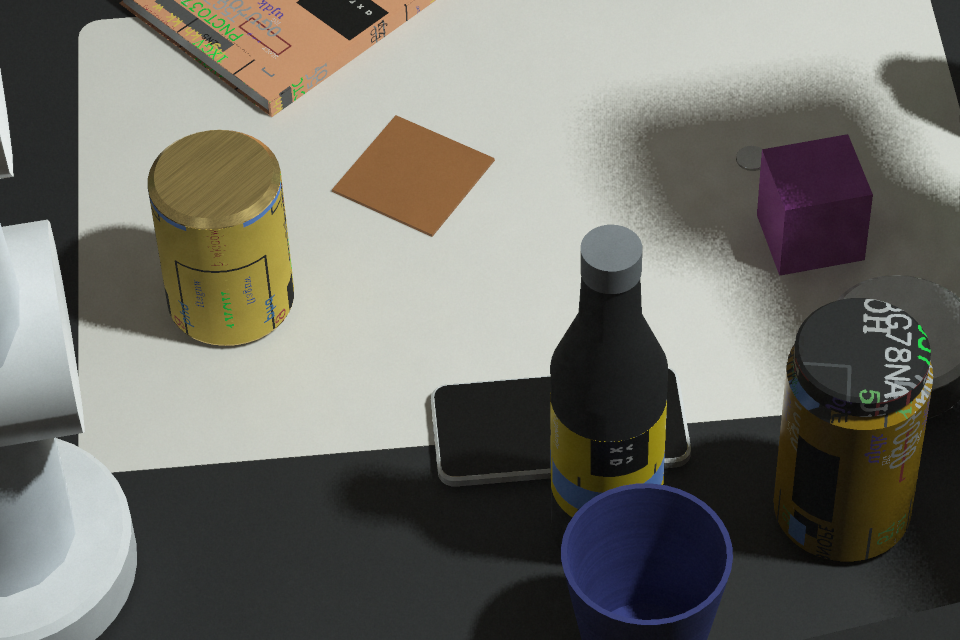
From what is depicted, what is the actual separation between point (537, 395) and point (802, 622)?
203 mm

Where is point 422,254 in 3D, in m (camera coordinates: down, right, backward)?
(-0.039, -0.034, -1.682)

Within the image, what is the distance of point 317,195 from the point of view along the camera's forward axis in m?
1.714

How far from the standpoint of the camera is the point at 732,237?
1685 millimetres

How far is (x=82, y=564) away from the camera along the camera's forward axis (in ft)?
4.939

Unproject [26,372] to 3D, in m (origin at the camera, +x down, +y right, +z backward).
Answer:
(0.025, -0.215, -1.351)

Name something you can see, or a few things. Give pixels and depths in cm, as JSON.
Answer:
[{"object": "block", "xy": [814, 204], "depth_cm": 162.4}, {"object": "coin", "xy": [749, 158], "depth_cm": 172.2}]

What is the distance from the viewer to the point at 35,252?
136.3 cm

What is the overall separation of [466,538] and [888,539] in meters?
0.227

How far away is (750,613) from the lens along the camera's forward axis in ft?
4.980

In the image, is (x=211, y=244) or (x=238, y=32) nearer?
(x=211, y=244)

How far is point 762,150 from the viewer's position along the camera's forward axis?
5.416 ft

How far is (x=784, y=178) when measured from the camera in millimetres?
1637

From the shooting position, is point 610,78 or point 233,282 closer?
point 233,282

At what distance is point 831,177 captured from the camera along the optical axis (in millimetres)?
1636

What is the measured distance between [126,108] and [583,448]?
1.487 feet

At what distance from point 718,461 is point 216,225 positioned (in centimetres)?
30.6

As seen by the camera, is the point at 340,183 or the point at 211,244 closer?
the point at 211,244
